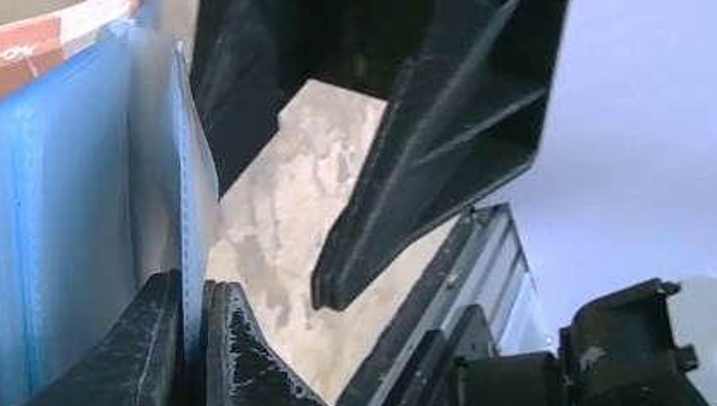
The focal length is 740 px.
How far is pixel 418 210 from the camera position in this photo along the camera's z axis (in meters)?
0.197

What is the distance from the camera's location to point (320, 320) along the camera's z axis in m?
0.379

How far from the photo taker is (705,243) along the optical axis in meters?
0.716

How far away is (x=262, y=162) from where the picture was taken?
358 millimetres

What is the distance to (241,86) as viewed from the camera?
0.660ft

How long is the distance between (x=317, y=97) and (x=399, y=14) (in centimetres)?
22.1

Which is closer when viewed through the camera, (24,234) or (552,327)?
(24,234)

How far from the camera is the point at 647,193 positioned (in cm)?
71.7

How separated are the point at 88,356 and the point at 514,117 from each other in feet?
0.484

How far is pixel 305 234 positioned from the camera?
1.255ft

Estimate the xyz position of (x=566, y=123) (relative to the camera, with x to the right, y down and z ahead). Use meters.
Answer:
(0.187, -0.074, 0.720)

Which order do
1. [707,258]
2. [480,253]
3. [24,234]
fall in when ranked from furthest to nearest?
[707,258] → [480,253] → [24,234]

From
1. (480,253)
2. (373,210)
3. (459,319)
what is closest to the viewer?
(373,210)

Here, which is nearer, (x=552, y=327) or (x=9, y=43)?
(x=9, y=43)

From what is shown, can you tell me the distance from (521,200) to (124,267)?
655 millimetres

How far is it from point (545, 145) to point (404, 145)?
0.581 metres

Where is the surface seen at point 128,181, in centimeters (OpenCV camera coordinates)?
(-4.3, -0.4, 13.4)

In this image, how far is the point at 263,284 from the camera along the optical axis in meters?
0.338

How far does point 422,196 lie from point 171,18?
173mm

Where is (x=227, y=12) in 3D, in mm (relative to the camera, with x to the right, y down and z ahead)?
(-34, -50, 190)

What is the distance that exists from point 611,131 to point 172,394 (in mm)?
671

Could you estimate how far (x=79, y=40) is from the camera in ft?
0.410

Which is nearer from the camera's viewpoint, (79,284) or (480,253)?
(79,284)
